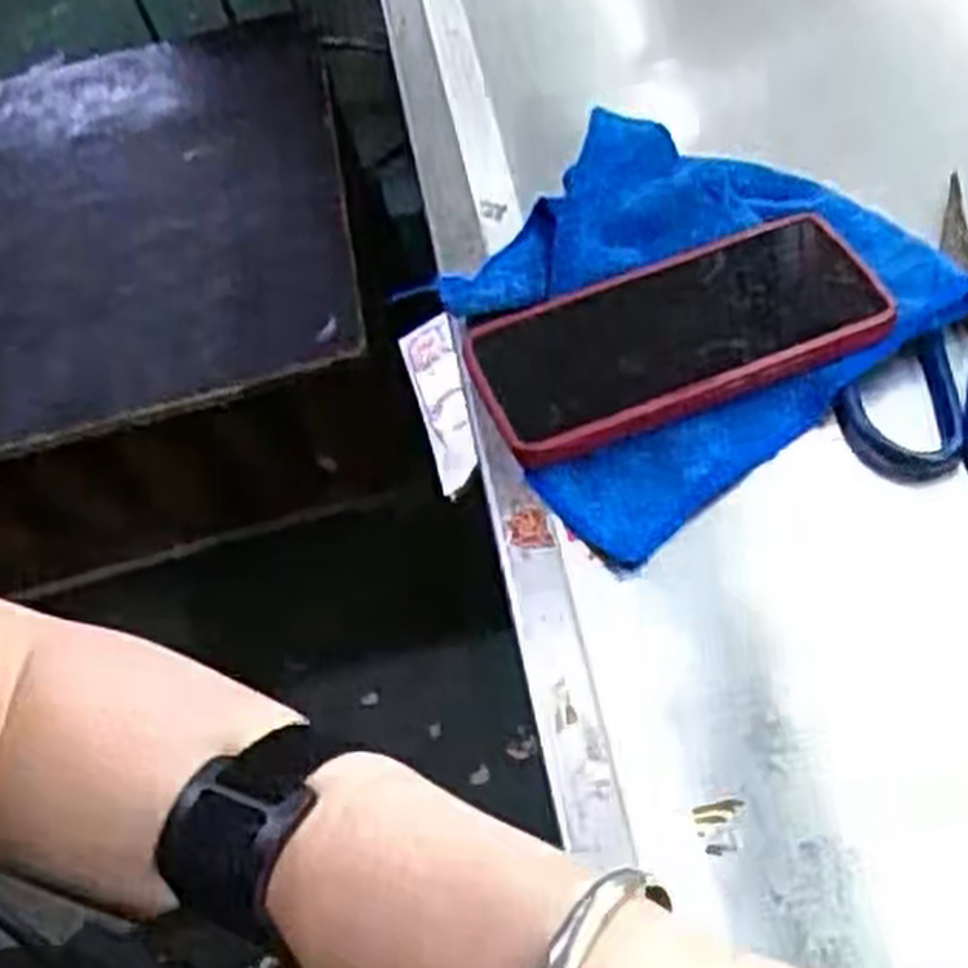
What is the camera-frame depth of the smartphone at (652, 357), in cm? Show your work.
Opposite edges: (482, 403), (872, 272)
True span across the view ~ 16.8 cm
Span in pixels = sqrt((872 - 482)**2 + (403 - 272)**2) = 411 px
Focal length ~ 1160 px
Depth = focal length * true span / span in pixels = 1160 * 16.8 / 411 = 47.4 cm
